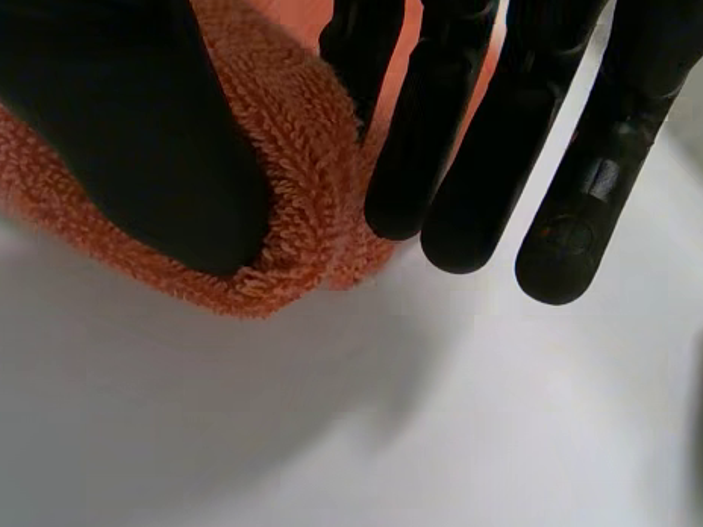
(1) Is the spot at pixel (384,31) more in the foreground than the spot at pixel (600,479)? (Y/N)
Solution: Y
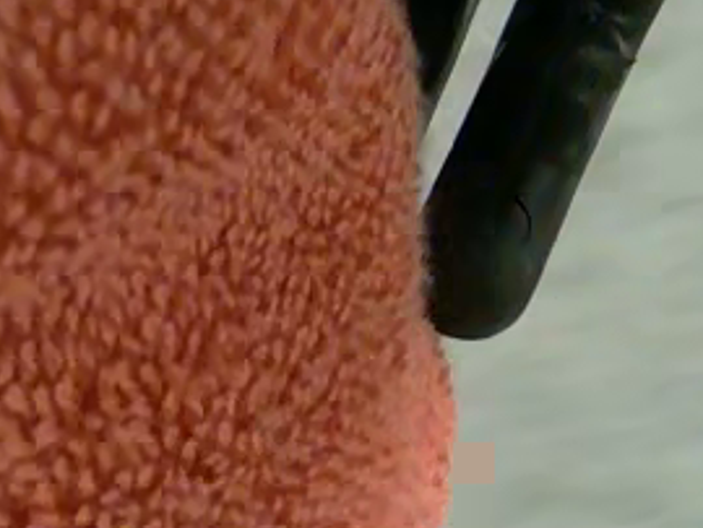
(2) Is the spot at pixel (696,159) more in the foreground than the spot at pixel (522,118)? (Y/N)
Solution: N
